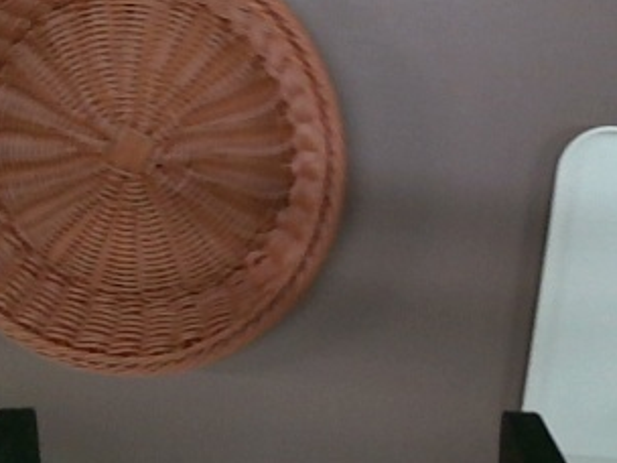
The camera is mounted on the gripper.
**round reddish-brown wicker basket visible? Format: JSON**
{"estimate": true}

